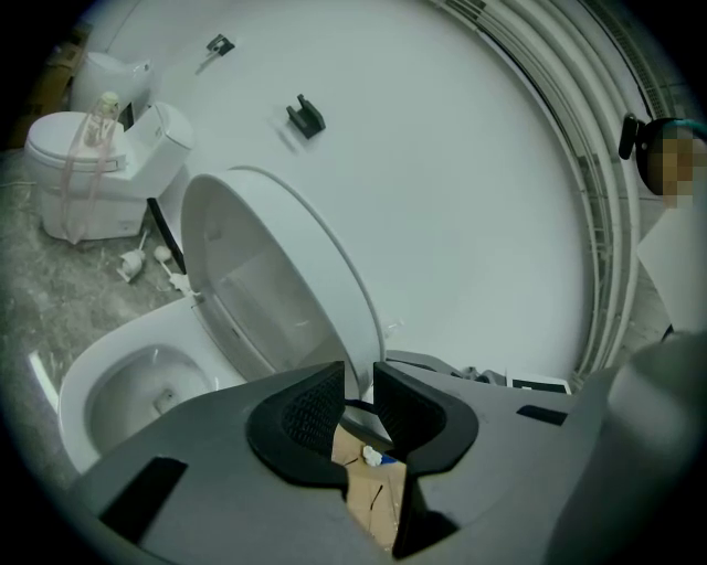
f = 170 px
Question: Estimate the camera's range to the spot at pixel (419, 249).
Answer: Estimated at 716 mm.

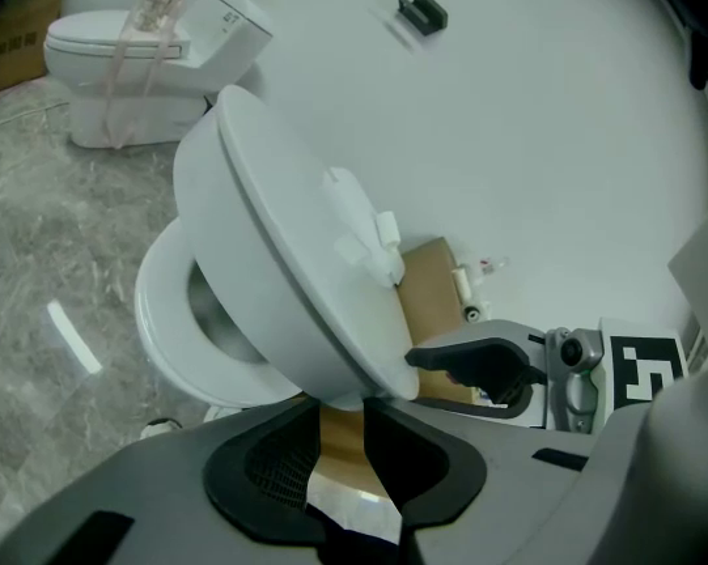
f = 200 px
Question: Estimate the camera's range to the spot at pixel (487, 241).
Answer: Estimated at 760 mm.

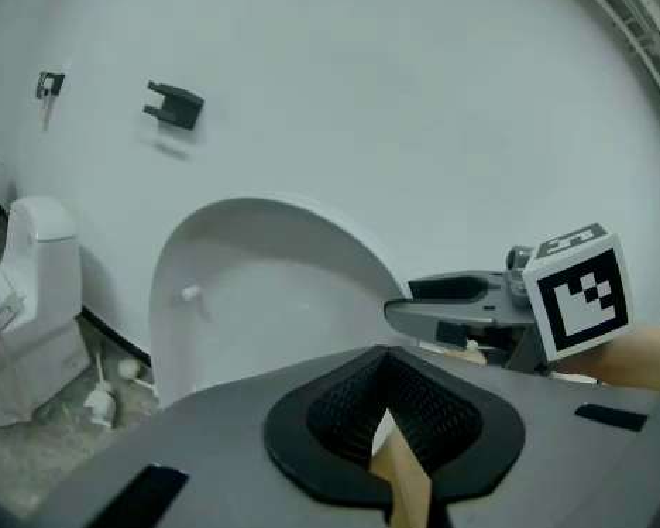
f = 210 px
Question: Estimate the camera's range to the spot at pixel (461, 58).
Answer: Estimated at 374 mm.

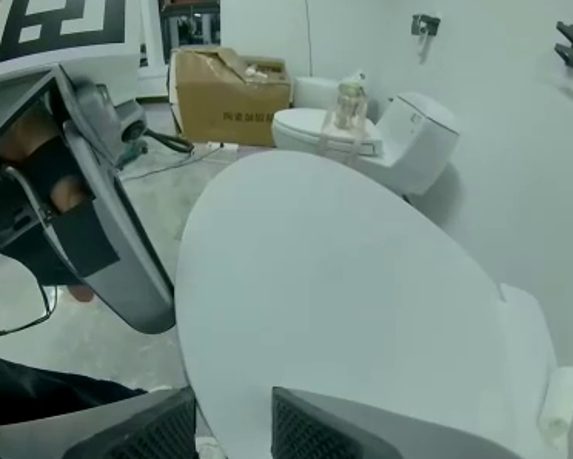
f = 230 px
Question: Estimate the camera's range to the spot at pixel (310, 76).
Answer: Estimated at 2397 mm.

